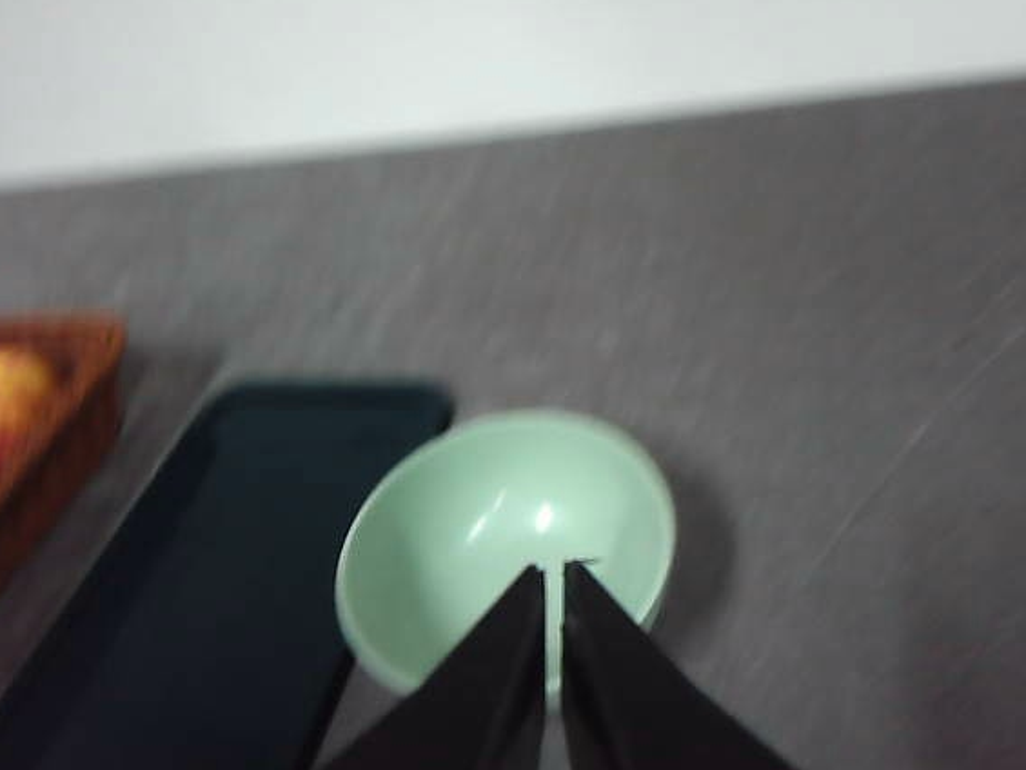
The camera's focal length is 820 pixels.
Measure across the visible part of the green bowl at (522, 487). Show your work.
True size ≈ 13.6 cm
Edge pixels: (344, 549), (673, 553)
Apparent size = sqrt((673 - 344)^2 + (553 - 549)^2) = 329 px
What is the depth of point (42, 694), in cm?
38.3
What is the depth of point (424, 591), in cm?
37.4
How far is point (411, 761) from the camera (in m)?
0.07
